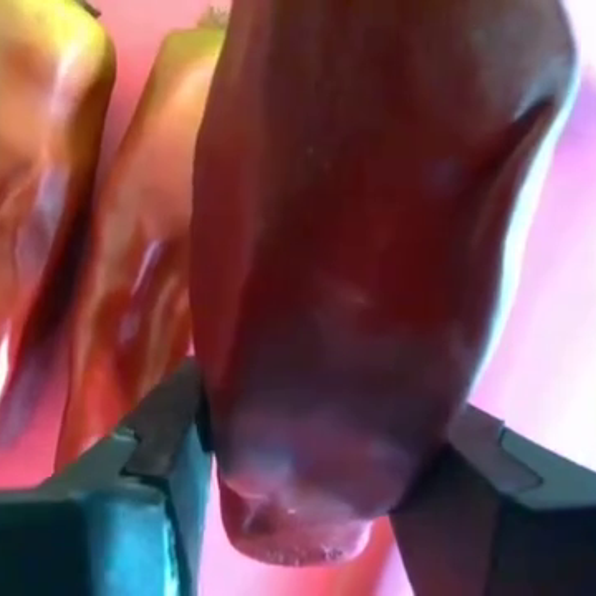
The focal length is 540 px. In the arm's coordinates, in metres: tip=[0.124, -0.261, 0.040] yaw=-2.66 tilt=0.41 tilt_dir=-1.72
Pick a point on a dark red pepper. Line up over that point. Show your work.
Dark red pepper: pixel (360, 249)
Spot straight below the gripper: (287, 389)
Error right in the picture ≈ -0.007 m (measured in the arm's xy plane; from this camera angle, the point appears right of the landing spot)
Error up in the picture ≈ 0.026 m
Picture right, in the arm's axes = (cos(yaw), sin(yaw)) = (cos(-2.66), sin(-2.66)) = (-0.886, -0.463)
Picture up, in the arm's axes = (-sin(yaw), cos(yaw)) = (0.463, -0.886)
Move = error right × picture right + error up × picture up = -0.007 × (-0.886, -0.463) + 0.026 × (0.463, -0.886) = (0.018, -0.020) m
Goal = tip + move = (0.124, -0.261) + (0.018, -0.020) = (0.142, -0.281) m
Distance to move = √(0.018² + (-0.020)²) = 0.027 m
Lined up before moving (within 0.02 m)? 0.027 ≥ 0.02, so no
